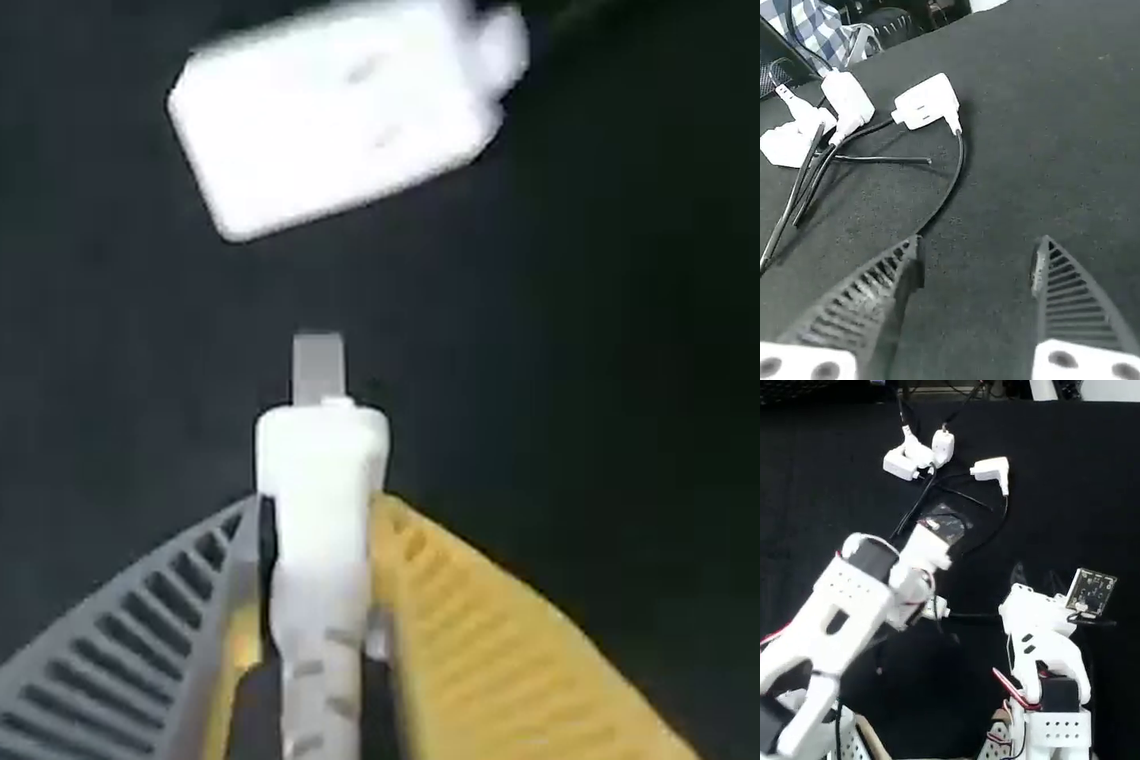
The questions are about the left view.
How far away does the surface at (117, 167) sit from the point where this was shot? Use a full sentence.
The distance between the lens and the surface at (117, 167) is 0.200 metres.

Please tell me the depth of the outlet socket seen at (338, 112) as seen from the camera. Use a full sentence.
The outlet socket seen at (338, 112) lies at roughly 0.179 metres from the camera.

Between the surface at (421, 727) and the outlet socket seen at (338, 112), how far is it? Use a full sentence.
Between the outlet socket seen at (338, 112) and the surface at (421, 727), the distance is 0.116 metres.

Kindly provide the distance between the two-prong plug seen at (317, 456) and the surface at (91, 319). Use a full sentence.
The distance from the two-prong plug seen at (317, 456) to the surface at (91, 319) is 0.102 metres.

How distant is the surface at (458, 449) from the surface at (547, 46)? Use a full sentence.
The direct distance between the surface at (547, 46) and the surface at (458, 449) works out to 0.082 metres.

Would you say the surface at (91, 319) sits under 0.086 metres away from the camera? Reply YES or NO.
NO

